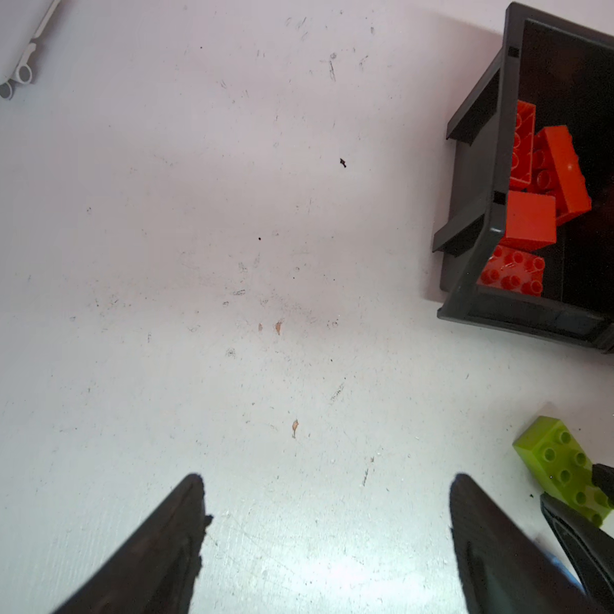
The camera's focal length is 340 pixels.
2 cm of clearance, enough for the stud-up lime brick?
no
